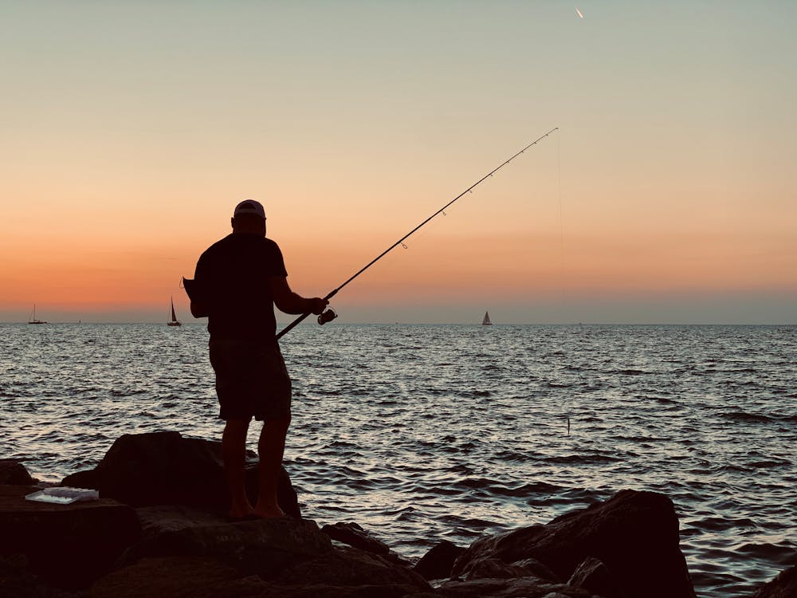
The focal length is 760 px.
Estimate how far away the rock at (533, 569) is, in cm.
567.2
